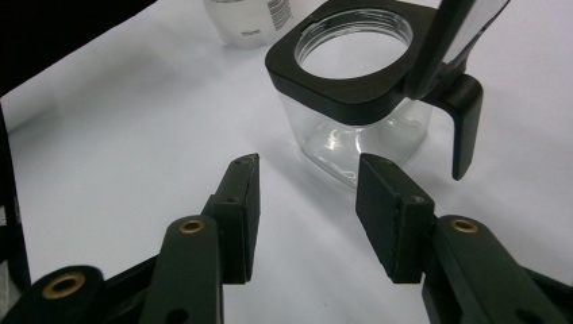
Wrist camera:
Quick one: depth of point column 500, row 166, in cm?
Estimated at 17.2 cm.
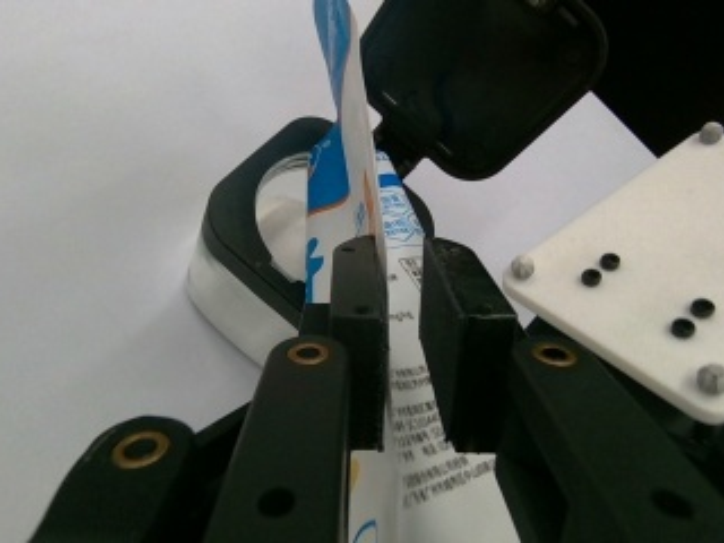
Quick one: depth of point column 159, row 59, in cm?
Estimated at 27.2 cm.
